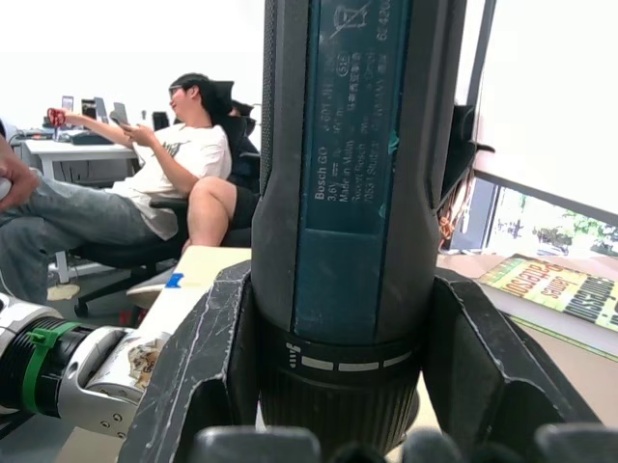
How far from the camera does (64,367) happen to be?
225 millimetres

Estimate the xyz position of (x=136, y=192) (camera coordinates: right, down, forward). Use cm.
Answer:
(-69.8, -14.9, 151.5)

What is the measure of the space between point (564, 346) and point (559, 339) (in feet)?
0.054

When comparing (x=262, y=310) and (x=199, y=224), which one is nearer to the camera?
(x=262, y=310)

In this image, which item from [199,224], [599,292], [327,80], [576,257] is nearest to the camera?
[327,80]

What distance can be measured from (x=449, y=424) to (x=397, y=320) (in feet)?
0.074

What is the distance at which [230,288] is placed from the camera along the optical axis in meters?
0.074

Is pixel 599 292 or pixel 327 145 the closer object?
pixel 327 145

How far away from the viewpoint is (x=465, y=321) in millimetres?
65

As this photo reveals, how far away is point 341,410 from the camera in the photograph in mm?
75

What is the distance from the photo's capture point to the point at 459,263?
62.4 cm

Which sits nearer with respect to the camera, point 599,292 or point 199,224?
point 599,292

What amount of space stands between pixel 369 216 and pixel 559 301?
0.497 meters

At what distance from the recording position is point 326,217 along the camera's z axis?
64 millimetres

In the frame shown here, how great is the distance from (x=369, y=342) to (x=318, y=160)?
0.111 ft

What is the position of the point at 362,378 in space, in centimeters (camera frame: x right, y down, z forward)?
(1.0, 2.8, 7.2)

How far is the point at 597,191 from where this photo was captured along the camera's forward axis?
893mm

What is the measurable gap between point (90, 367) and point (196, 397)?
0.697ft

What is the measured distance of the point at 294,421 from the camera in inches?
3.12

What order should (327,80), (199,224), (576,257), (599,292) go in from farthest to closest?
(199,224)
(576,257)
(599,292)
(327,80)

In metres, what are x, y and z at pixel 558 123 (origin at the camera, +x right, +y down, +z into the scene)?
(0.689, -0.294, 1.047)

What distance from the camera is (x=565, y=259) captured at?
26.51 inches

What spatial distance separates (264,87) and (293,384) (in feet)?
0.184
